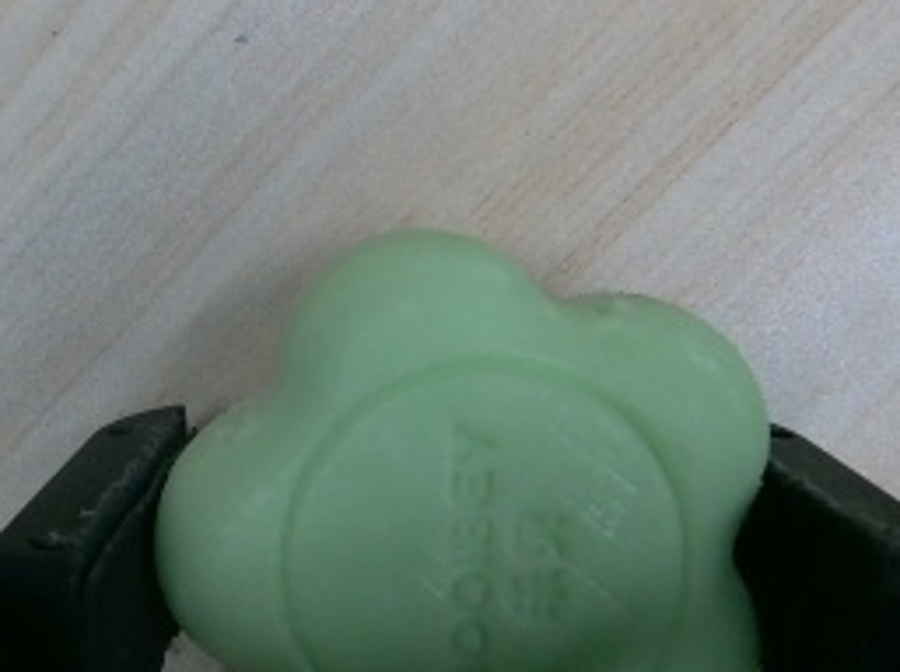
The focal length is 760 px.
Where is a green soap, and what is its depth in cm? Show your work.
Location: (450, 516)
Edges: (162, 517), (729, 544)
Apparent size = √((729 - 162)² + (544 - 517)²) = 568 px
Actual size ≈ 5.5 cm
Depth = focal length · actual size / apparent size = 760 · 5.5 / 568 = 7.4 cm
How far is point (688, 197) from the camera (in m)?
0.104
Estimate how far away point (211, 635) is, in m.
0.073
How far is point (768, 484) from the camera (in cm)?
8.2
